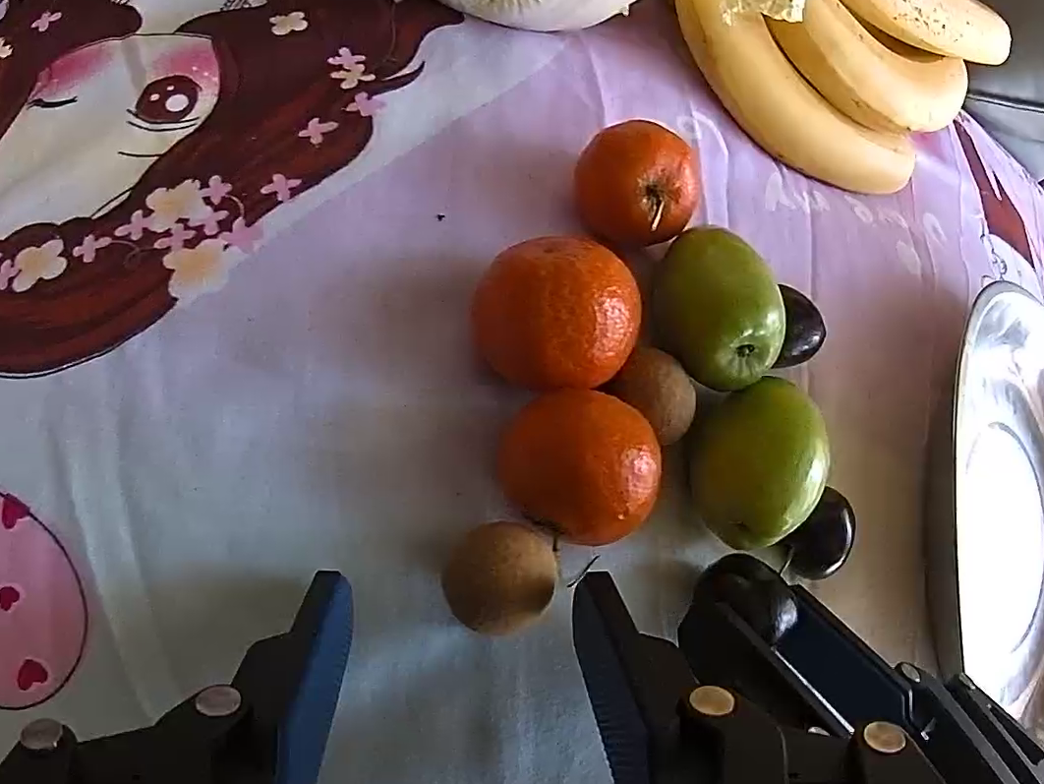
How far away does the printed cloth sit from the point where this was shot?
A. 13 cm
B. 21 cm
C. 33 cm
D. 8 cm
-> A
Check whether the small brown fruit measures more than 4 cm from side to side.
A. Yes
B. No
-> B
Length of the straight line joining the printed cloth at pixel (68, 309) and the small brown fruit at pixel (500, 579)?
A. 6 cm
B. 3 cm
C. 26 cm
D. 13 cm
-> D
